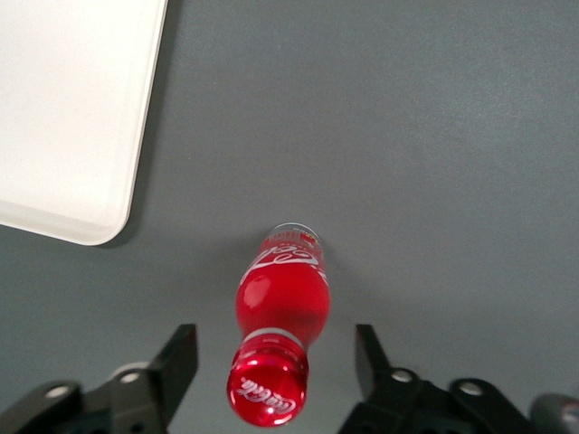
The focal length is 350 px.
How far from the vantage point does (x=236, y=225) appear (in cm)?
29.7

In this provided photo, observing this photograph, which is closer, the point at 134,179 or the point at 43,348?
the point at 134,179

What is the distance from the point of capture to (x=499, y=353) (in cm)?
31.3

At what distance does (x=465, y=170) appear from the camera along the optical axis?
287 mm

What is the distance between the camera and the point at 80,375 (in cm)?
32.1

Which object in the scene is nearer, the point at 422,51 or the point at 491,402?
the point at 491,402

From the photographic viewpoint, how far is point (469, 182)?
28.9cm

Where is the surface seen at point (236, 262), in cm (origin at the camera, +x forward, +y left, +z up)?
(30.2, 4.9, -3.9)

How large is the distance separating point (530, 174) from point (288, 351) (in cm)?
26.8

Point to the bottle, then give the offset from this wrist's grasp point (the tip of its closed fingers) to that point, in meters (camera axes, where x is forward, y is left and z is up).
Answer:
(281,308), offset (0.010, -0.004, 0.010)

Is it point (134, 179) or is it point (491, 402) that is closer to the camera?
point (491, 402)

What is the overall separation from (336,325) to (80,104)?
0.931 ft

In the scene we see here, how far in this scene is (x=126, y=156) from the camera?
0.286 metres

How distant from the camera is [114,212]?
0.963ft

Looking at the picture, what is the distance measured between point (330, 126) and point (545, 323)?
259 millimetres

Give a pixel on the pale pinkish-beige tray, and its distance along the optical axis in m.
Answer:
(73, 108), 0.280 m

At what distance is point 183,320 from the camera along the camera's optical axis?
311 mm

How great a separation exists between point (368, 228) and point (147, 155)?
0.637ft

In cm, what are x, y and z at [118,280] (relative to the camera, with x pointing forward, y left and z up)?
(30.6, 15.4, -5.6)
